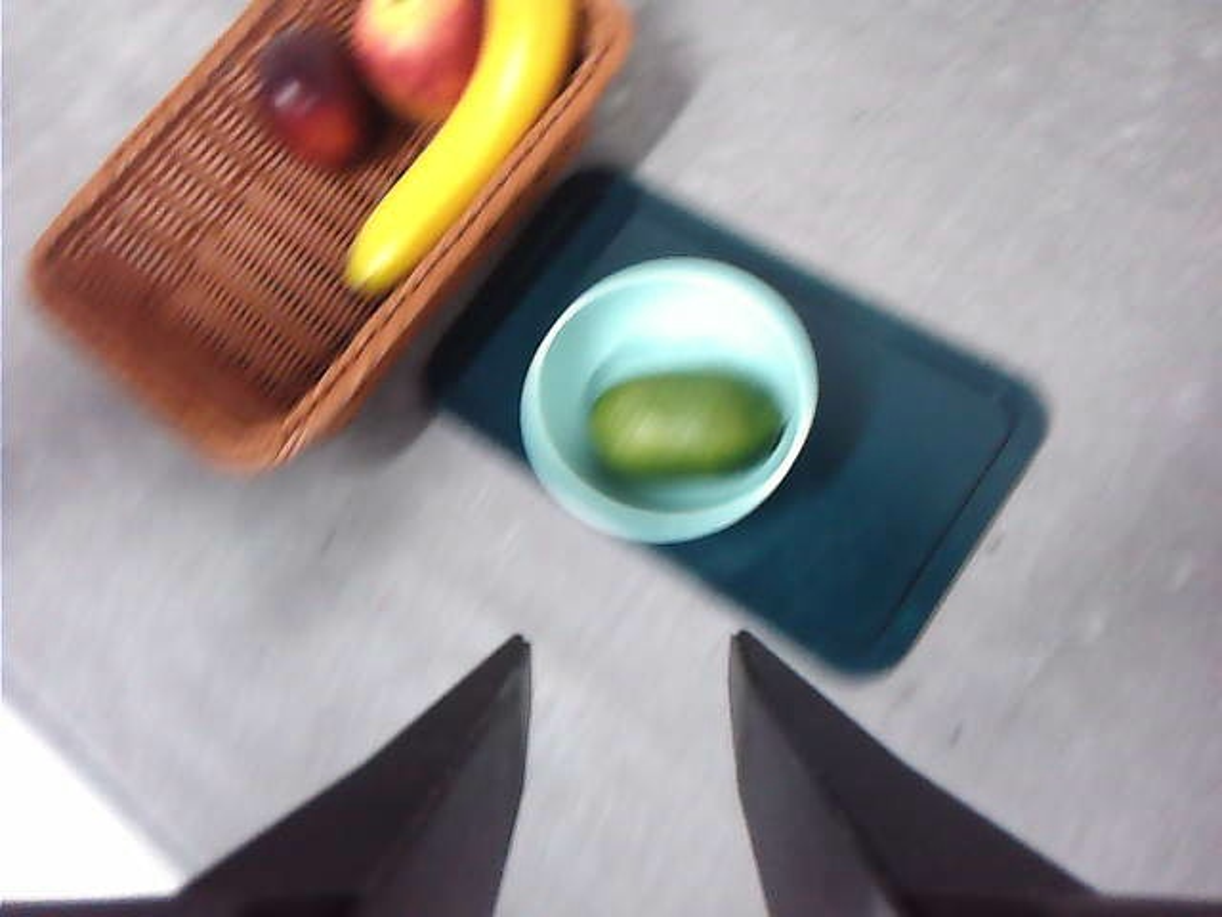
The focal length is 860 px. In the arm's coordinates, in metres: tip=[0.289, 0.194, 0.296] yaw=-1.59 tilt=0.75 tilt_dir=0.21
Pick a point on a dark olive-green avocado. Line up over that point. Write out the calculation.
Dark olive-green avocado: pixel (669, 425)
Spot straight below the gripper: (750, 741)
Offset right in the picture ≈ -0.024 m
Offset up in the picture ≈ 0.123 m
Picture right, in the arm's axes = (cos(yaw), sin(yaw)) = (cos(-1.59), sin(-1.59)) = (-0.019, -1.000)
Picture up, in the arm's axes = (-sin(yaw), cos(yaw)) = (1.000, -0.019)
Move = offset right × picture right + offset up × picture up = -0.024 × (-0.019, -1.000) + 0.123 × (1.000, -0.019) = (0.123, 0.022) m
Goal = tip + move = (0.289, 0.194) + (0.123, 0.022) = (0.412, 0.216) m
Length of the move = √(0.123² + 0.022²) = 0.125 m
Lined up before moving (within 0.02 m)? 0.125 ≥ 0.02, so no
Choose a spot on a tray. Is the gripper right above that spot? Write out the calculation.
Tray: pixel (927, 434)
Spot straight below the gripper: (750, 741)
Offset right in the picture ≈ 0.085 m
Offset up in the picture ≈ 0.134 m
Picture right, in the arm's axes = (cos(yaw), sin(yaw)) = (cos(-1.59), sin(-1.59)) = (-0.019, -1.000)
Picture up, in the arm's axes = (-sin(yaw), cos(yaw)) = (1.000, -0.019)
Move = offset right × picture right + offset up × picture up = 0.085 × (-0.019, -1.000) + 0.134 × (1.000, -0.019) = (0.132, -0.088) m
Goal = tip + move = (0.289, 0.194) + (0.132, -0.088) = (0.421, 0.106) m
Length of the move = √(0.132² + (-0.088)²) = 0.159 m
Lined up (within 0.02 m)? 0.159 ≥ 0.02, so no
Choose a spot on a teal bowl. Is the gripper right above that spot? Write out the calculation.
Teal bowl: pixel (673, 314)
Spot straight below the gripper: (750, 741)
Offset right in the picture ≈ -0.024 m
Offset up in the picture ≈ 0.180 m
Picture right, in the arm's axes = (cos(yaw), sin(yaw)) = (cos(-1.59), sin(-1.59)) = (-0.019, -1.000)
Picture up, in the arm's axes = (-sin(yaw), cos(yaw)) = (1.000, -0.019)
Move = offset right × picture right + offset up × picture up = -0.024 × (-0.019, -1.000) + 0.180 × (1.000, -0.019) = (0.180, 0.021) m
Goal = tip + move = (0.289, 0.194) + (0.180, 0.021) = (0.469, 0.215) m
Length of the move = √(0.180² + 0.021²) = 0.181 m
Lined up (within 0.02 m)? 0.181 ≥ 0.02, so no
